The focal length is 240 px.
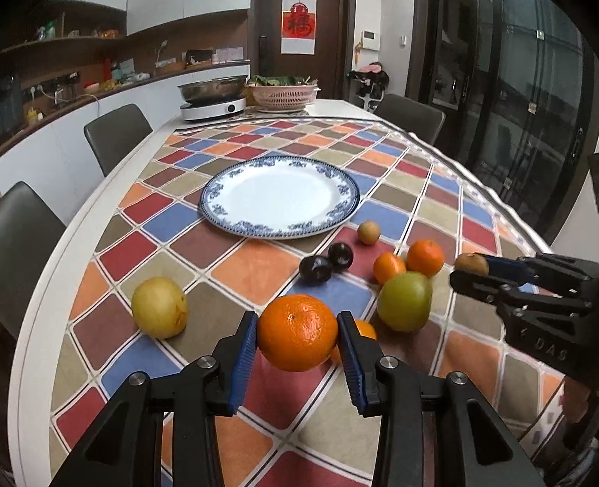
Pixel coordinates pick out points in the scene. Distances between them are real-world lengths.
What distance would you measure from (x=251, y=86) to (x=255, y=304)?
79.1 cm

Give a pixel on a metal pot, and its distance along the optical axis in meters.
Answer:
(214, 94), 0.662 meters

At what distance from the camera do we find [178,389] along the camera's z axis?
2.27 inches

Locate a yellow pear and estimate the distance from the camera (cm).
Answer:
(160, 306), 14.8 cm

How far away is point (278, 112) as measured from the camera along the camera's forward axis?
0.764m

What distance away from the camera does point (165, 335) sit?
15.4 centimetres

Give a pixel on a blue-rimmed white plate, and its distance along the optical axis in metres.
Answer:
(278, 196), 0.325 metres

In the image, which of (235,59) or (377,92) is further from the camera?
(377,92)

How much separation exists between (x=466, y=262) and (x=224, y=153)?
0.464m

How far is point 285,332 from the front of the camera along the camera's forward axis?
3.89 inches

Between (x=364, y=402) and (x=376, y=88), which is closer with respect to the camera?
(x=364, y=402)

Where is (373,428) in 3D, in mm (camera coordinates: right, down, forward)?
(51, 125, 123)

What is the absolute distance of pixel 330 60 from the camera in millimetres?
1906

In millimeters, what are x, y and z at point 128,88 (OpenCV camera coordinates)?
(-1191, -1119, 1107)

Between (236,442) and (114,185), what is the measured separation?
1.640ft

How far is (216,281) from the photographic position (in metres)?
0.217

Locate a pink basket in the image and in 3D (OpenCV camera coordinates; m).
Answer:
(286, 96), at (-0.041, -0.493, 0.699)

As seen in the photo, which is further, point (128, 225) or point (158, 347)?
point (128, 225)

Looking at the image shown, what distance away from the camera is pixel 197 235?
0.265m

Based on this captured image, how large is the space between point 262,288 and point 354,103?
2.386 metres

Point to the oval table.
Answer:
(38,304)

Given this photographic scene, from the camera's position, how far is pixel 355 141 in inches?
21.39
